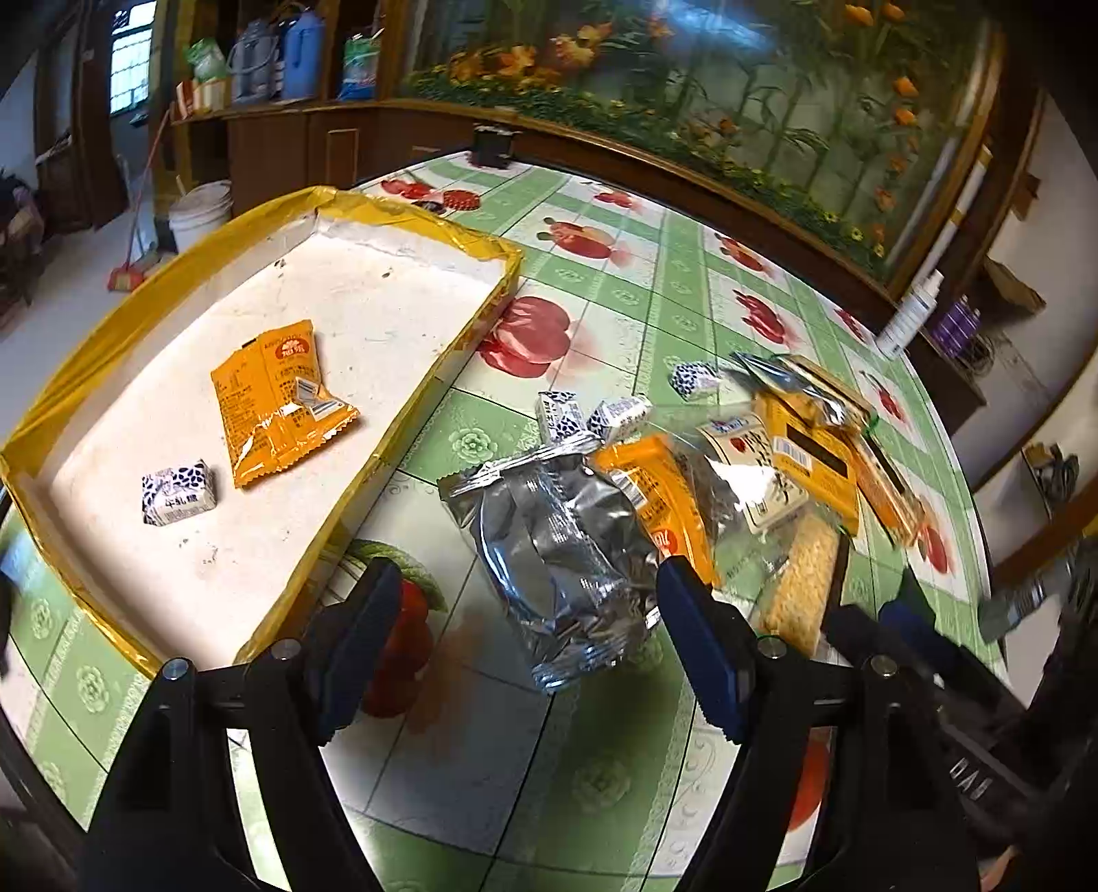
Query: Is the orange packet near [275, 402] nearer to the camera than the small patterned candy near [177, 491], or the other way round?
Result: The small patterned candy
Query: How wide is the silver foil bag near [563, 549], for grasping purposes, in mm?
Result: 57 mm
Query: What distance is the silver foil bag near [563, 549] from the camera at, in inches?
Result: 5.6 in
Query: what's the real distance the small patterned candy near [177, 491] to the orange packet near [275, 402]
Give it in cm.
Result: 6.1 cm
